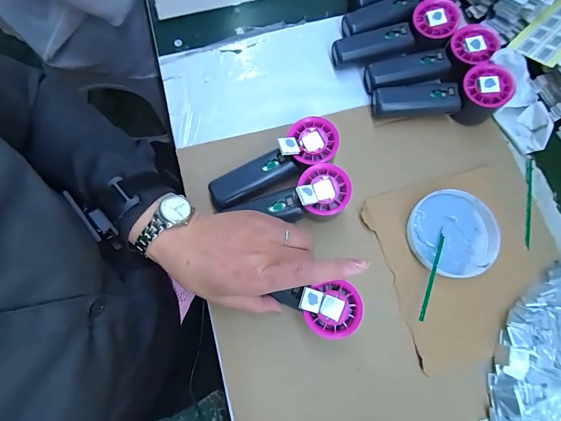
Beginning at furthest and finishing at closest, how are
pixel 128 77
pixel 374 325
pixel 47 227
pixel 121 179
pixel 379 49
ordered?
1. pixel 128 77
2. pixel 379 49
3. pixel 374 325
4. pixel 121 179
5. pixel 47 227

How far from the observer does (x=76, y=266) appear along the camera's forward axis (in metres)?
0.212

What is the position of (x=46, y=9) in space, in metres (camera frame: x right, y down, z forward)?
(-0.408, -0.350, 0.562)

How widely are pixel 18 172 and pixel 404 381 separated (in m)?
0.384

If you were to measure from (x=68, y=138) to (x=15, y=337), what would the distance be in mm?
177

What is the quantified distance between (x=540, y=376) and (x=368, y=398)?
0.178 metres

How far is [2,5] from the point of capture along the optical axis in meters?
0.553

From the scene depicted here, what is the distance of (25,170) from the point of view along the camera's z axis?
0.199 m

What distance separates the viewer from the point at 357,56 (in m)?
0.426

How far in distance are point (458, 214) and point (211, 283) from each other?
0.301 m

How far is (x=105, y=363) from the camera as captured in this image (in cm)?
22.3

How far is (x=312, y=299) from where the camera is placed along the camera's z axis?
311mm

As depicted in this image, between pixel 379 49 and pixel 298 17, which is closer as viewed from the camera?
pixel 379 49

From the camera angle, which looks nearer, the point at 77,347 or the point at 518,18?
the point at 77,347

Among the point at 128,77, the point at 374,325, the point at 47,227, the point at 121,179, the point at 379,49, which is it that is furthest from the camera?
the point at 128,77

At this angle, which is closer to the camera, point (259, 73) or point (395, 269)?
point (395, 269)

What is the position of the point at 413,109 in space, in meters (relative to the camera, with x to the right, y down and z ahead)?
(0.166, -0.126, 0.402)

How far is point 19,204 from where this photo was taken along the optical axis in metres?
0.183

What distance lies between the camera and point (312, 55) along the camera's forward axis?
45.0 cm

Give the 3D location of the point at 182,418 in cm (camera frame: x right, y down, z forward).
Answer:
(-29.2, 62.1, 96.2)

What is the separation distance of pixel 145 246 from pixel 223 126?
0.640 feet

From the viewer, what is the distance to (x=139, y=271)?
324 millimetres

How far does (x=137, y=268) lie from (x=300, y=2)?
1.406 feet
